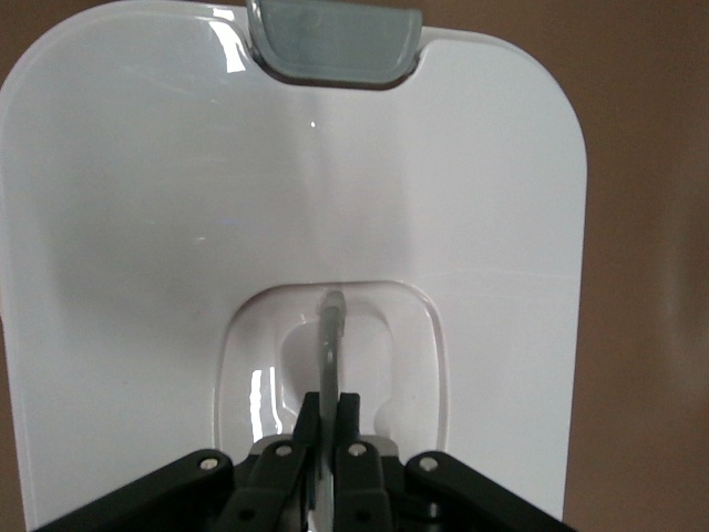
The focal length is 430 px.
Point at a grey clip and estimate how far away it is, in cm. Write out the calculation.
Position in the image: (334, 43)
Edges: (249, 37), (418, 50)
Span in pixels = sqrt((418 - 249)^2 + (50 - 37)^2) = 169 px
True span: about 5.8 cm
Depth = focal length * true span / span in pixels = 430 * 5.8 / 169 = 14.8 cm
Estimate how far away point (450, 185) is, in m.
0.166
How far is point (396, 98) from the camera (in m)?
0.155
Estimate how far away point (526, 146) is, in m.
0.178
